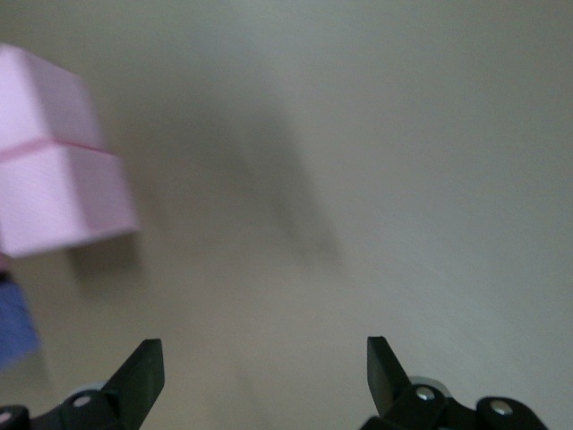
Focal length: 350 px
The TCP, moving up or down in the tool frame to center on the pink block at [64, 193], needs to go 6.8 cm up.
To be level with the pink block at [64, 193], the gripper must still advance 5.6 cm.
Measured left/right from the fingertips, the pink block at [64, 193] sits 12.6 cm to the left.
